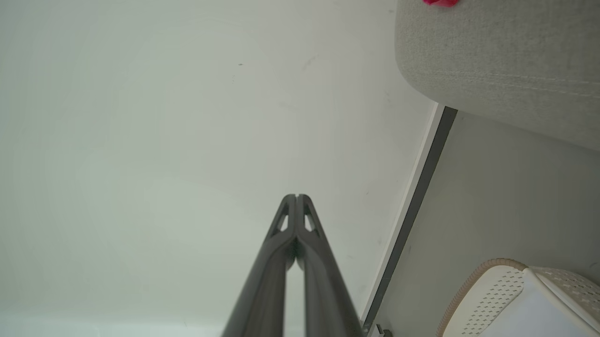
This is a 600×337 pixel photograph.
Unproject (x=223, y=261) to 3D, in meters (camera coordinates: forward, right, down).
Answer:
(0.824, -0.271, 0.271)

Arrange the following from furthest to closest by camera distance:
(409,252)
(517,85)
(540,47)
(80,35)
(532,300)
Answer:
1. (409,252)
2. (80,35)
3. (532,300)
4. (517,85)
5. (540,47)

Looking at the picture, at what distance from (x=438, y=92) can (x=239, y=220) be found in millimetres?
637

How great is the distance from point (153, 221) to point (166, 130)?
31.4 cm

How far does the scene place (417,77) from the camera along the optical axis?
0.992 feet

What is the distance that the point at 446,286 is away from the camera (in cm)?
64.8

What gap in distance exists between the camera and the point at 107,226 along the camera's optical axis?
2.397 ft

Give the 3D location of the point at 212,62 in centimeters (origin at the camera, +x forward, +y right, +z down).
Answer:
(54.3, -20.6, -29.9)

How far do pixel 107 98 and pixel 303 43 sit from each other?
51.2 cm

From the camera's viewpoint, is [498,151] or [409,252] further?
[409,252]

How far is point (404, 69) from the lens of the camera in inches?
12.96

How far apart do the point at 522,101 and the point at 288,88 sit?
48.7 centimetres

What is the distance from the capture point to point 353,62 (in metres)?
0.559

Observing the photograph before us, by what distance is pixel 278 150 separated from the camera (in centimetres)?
64.9

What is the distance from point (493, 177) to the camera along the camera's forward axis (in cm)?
52.1

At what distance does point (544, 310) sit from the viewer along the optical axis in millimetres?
342

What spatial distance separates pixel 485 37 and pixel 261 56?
47.7 centimetres

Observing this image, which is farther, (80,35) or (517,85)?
(80,35)

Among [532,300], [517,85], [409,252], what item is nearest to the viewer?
[517,85]

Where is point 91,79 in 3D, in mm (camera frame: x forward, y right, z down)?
(540, -512, -265)

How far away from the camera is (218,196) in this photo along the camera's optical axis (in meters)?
0.705

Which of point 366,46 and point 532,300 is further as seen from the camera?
point 366,46

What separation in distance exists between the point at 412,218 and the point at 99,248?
42.77 inches
